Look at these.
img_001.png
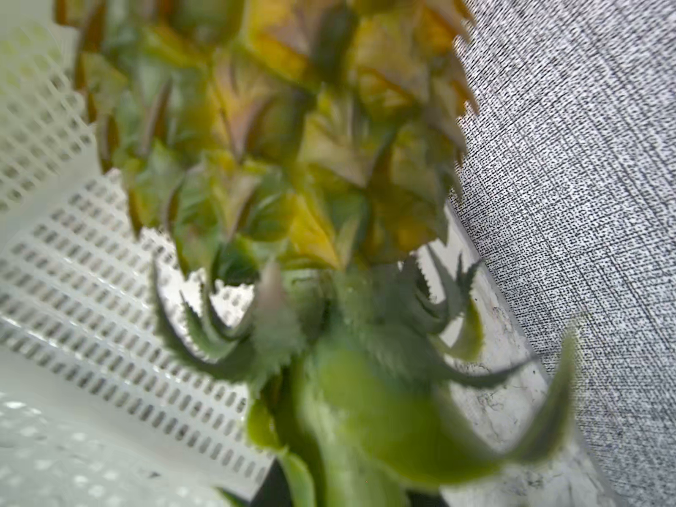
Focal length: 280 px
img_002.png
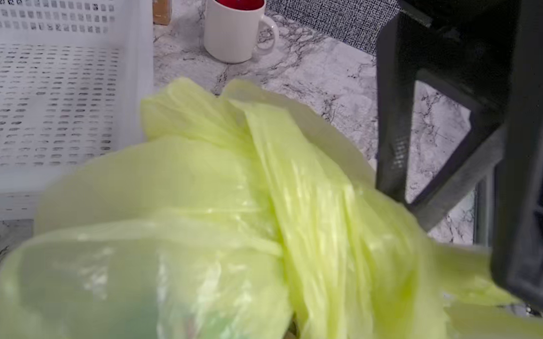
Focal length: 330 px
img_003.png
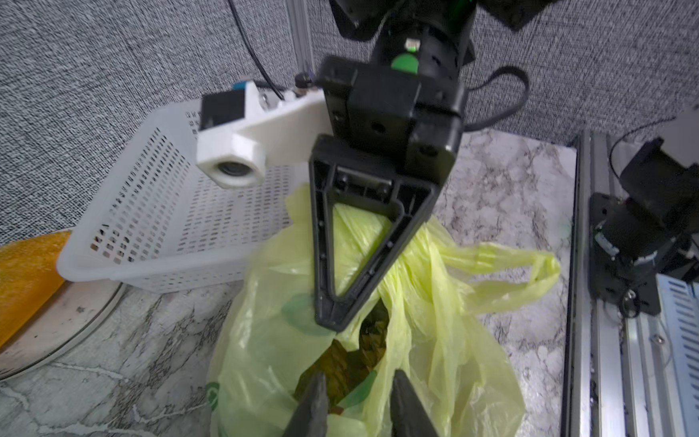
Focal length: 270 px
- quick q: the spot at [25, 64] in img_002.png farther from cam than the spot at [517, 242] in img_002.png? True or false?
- true
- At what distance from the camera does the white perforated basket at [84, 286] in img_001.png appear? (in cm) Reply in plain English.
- That's 23.1cm.
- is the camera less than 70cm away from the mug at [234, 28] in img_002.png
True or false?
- true
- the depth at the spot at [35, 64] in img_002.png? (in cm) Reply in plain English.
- It's 38.3cm away.
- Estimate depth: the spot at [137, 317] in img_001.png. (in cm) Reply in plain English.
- About 23.6cm.
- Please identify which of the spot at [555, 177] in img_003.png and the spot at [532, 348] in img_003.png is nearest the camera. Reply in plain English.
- The spot at [532, 348] in img_003.png is in front.
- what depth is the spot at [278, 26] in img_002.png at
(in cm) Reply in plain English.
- 59.4cm.
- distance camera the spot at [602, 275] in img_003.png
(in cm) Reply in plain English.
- Roughly 34.2cm from the viewpoint.
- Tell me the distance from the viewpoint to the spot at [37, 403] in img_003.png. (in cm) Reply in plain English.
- Looks like 27.3cm.
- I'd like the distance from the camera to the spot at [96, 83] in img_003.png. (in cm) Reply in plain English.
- 42.6cm.
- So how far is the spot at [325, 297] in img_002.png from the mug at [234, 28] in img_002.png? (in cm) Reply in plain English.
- Roughly 43.4cm in a straight line.
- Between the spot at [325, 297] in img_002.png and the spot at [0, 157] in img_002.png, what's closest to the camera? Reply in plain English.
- The spot at [325, 297] in img_002.png is closer.
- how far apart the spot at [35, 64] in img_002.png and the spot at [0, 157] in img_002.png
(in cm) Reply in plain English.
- ~14.6cm
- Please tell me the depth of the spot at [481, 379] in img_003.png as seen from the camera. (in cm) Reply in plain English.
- Approximately 15.0cm.
